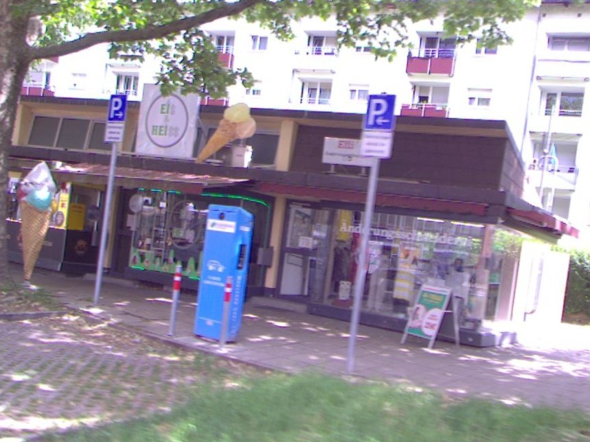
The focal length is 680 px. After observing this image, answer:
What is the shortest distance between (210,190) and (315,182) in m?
2.53

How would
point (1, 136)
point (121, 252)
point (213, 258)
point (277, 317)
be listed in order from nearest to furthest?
point (213, 258), point (1, 136), point (277, 317), point (121, 252)

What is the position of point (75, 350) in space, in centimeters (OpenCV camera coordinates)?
(-263, 152, 844)

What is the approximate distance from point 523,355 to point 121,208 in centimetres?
996

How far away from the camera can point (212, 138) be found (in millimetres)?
14444

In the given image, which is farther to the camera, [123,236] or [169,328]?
[123,236]

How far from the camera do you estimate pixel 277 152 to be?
1484cm

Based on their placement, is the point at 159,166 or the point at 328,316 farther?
the point at 159,166

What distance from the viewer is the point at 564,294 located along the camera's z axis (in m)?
17.3

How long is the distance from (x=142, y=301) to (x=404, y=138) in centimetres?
585

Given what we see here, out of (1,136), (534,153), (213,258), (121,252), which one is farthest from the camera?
(534,153)

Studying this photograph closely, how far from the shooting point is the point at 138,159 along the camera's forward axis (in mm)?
16551

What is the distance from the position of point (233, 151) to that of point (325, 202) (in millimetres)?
2428

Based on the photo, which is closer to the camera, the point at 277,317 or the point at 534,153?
the point at 277,317

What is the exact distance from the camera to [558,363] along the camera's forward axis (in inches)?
413

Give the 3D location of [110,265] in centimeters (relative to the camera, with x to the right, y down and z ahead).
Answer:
(-432, 104, 1658)

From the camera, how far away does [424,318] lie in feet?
35.5

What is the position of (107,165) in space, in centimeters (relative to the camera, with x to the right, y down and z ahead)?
(-399, -113, 1525)

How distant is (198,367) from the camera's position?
7883 millimetres

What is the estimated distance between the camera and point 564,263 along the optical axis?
17374 millimetres

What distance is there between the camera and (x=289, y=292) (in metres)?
15.0

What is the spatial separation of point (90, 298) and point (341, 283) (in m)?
6.59

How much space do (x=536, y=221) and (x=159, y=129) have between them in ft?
26.5
